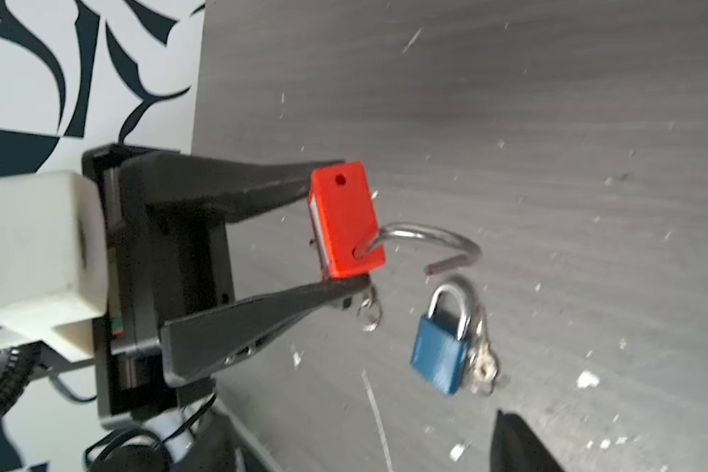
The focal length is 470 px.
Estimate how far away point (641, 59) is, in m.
0.24
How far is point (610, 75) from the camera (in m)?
0.25
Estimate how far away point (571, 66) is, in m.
0.27
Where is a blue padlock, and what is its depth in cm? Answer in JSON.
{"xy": [442, 346], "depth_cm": 30.6}
